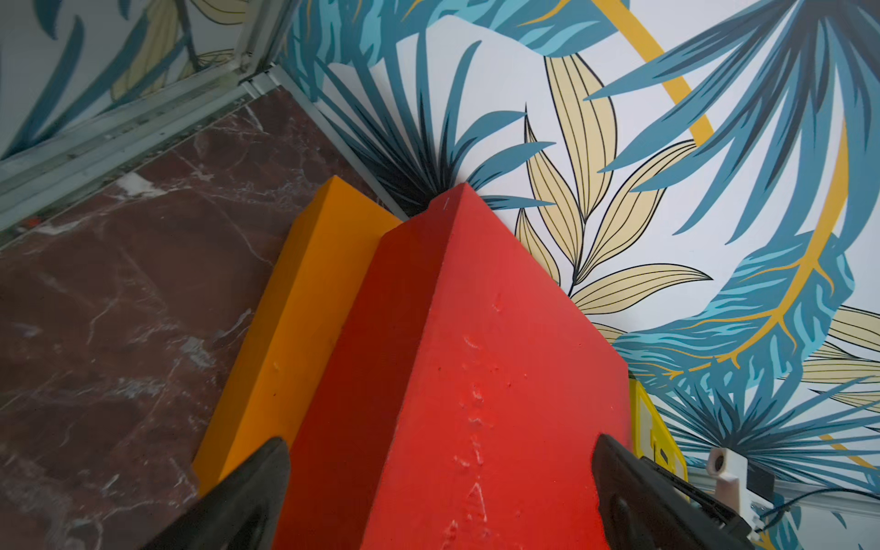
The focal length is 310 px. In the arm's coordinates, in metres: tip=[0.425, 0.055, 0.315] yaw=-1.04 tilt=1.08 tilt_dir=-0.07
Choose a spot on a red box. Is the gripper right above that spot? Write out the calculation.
Red box: pixel (476, 358)
Spot straight below the gripper: (251, 419)
Gap right in the image ≈ 0.098 m
Gap up in the image ≈ 0.036 m
Image right, in the arm's axes = (cos(yaw), sin(yaw)) = (cos(-1.04), sin(-1.04)) = (0.506, -0.862)
Image up, in the arm's axes = (-sin(yaw), cos(yaw)) = (0.862, 0.506)
Move = gap right × image right + gap up × image up = 0.098 × (0.506, -0.862) + 0.036 × (0.862, 0.506) = (0.081, -0.066) m
Target = tip + move = (0.425, 0.055) + (0.081, -0.066) = (0.506, -0.011) m
Length of the move = √(0.081² + (-0.066)²) = 0.104 m
Lined up (within 0.02 m)? 0.104 ≥ 0.02, so no
